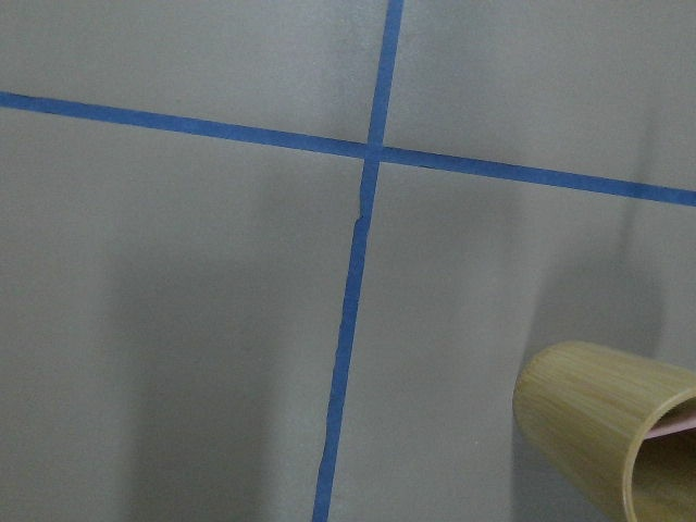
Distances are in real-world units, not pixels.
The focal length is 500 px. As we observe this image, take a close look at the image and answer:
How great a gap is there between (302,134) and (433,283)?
0.129 meters

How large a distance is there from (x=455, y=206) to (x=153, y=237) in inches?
7.71

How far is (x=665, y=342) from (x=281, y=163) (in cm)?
27.8

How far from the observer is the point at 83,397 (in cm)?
32.2

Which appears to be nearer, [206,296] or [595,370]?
[595,370]

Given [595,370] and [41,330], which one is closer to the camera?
[595,370]

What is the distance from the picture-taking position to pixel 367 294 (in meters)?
0.327

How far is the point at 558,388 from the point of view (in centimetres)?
27.5

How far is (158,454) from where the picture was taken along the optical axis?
0.323 metres

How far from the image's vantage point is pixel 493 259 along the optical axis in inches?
12.93

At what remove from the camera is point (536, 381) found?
30.3cm

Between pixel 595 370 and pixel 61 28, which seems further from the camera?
pixel 61 28

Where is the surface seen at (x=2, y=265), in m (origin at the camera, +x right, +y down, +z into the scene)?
(-0.222, 0.004, 0.321)

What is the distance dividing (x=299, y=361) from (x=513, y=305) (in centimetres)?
14.4

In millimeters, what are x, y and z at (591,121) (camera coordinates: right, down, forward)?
(159, -91, 331)

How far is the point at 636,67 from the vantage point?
332mm

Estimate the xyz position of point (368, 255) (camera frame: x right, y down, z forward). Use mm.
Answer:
(12, -3, 327)

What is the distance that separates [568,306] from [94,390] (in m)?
0.312

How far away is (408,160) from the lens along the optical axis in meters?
0.328

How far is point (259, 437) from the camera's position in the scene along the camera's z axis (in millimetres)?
324

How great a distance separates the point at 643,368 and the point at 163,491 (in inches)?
11.39
